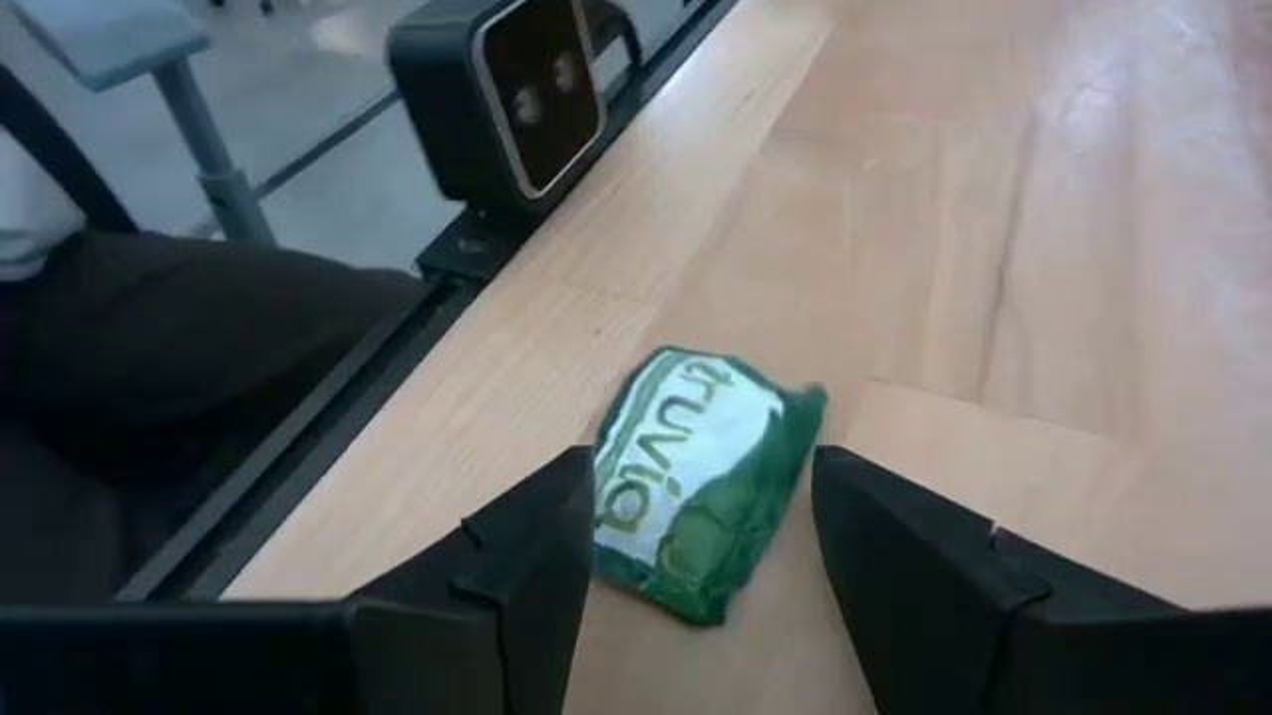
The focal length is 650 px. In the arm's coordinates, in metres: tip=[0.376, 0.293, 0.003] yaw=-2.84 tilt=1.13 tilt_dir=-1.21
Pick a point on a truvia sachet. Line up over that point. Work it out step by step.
Truvia sachet: pixel (700, 483)
Spot straight below the gripper: (701, 470)
Gap right in the picture ~ -0.001 m
Gap up in the picture ~ -0.005 m
Picture right, in the arm's axes = (cos(yaw), sin(yaw)) = (cos(-2.84), sin(-2.84)) = (-0.955, -0.297)
Picture up, in the arm's axes = (-sin(yaw), cos(yaw)) = (0.297, -0.955)
Move = gap right * picture right + gap up * picture up = -0.001 * (-0.955, -0.297) + (-0.005) * (0.297, -0.955) = (-0.001, 0.005) m
New position = tip + move = (0.376, 0.293) + (-0.001, 0.005) = (0.375, 0.298) m
Distance to move = sqrt((-0.001)**2 + 0.005**2) = 0.005 m
Lined up before the move (within 0.02 m)? 0.005 < 0.02, so yes
